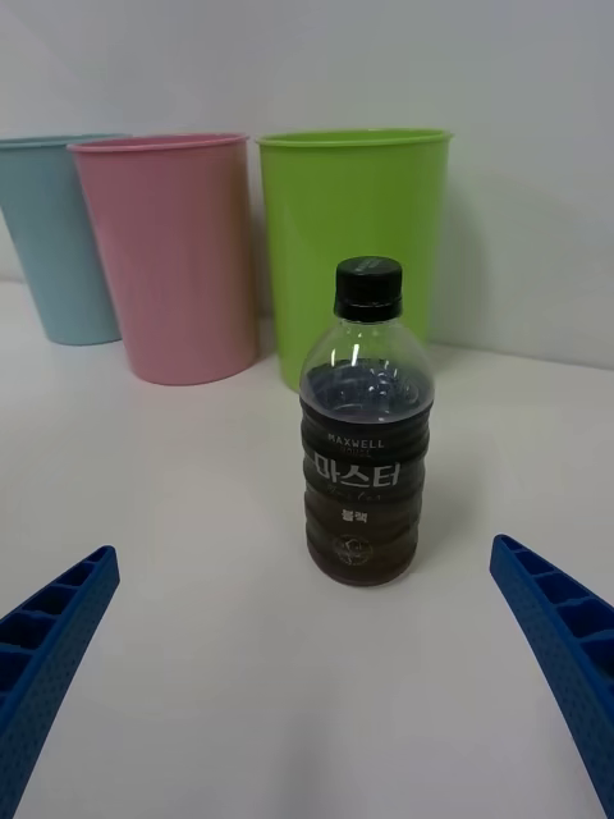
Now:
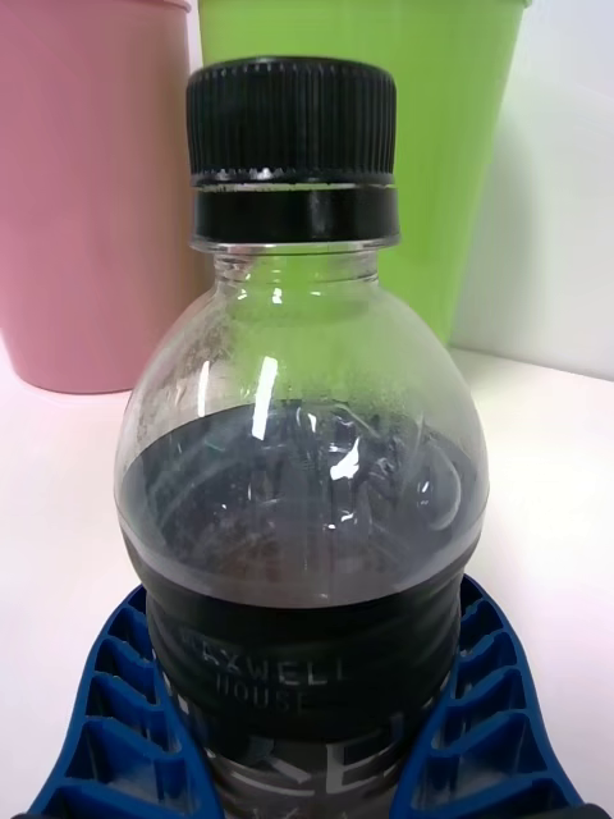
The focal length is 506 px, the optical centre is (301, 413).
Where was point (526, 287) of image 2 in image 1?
[486, 299]
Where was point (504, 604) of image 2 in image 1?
[455, 483]
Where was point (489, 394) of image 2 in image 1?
[462, 374]
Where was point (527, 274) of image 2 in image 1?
[485, 290]
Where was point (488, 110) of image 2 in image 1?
[433, 200]
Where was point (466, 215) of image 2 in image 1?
[427, 259]
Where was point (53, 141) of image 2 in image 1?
[177, 230]
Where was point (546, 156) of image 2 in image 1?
[488, 212]
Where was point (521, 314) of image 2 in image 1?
[484, 318]
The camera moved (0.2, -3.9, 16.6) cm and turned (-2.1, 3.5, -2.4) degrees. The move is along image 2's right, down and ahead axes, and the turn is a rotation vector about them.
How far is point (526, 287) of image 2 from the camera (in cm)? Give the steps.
In image 1: (486, 299)
Lens distortion: small
Corrected for the turn = (486, 299) rotated by (2.1, -3.5, 2.4) degrees = (458, 289)
Shift in x = 458 − 526 = -68 px
Pixels from centre = 458 − 301 = 157 px
Depth = (focal length × move right − pixels from centre × move ahead) ÷ shift = (506 × 0.2 − 157 × 16.6) ÷ (-68) = (101.2 − 2606.2) ÷ (-68) = -2505 ÷ (-68) = 36.8 cm
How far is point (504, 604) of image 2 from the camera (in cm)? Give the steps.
In image 1: (455, 483)
Lens distortion: small
Corrected for the turn = (455, 483) rotated by (2.1, -3.5, 2.4) degrees = (419, 469)
Shift in y = 469 − 604 = -135 px
Pixels from centre = 469 − 413 = 56 px
Depth = (focal length × move down − pixels from centre × move ahead) ÷ shift = (506 × (-3.9) − 56 × 16.6) ÷ (-135) = (-1973.4 − 929.6) ÷ (-135) = -2903 ÷ (-135) = 21.5 cm
